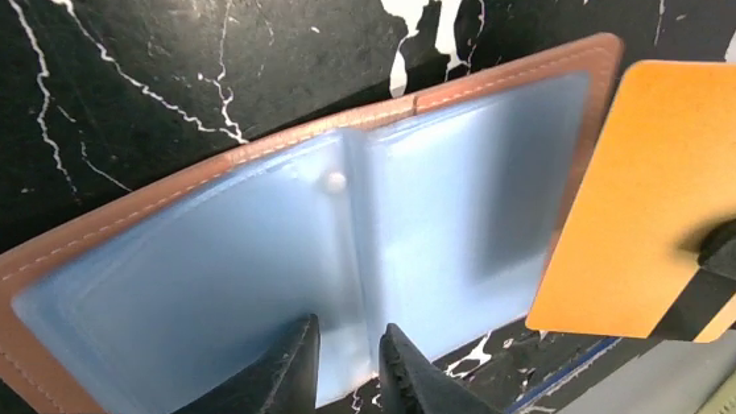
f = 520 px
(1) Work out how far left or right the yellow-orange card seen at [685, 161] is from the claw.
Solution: 67 millimeters to the right
